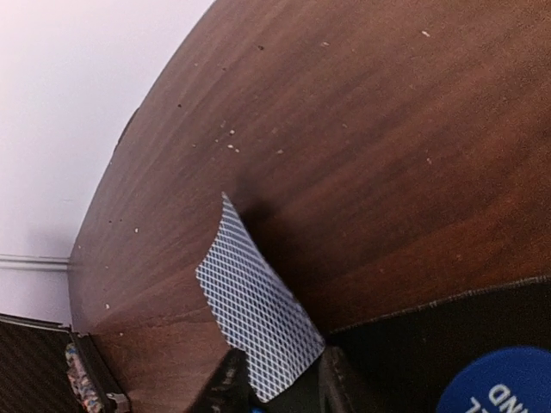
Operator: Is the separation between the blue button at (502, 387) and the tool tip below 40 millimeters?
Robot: no
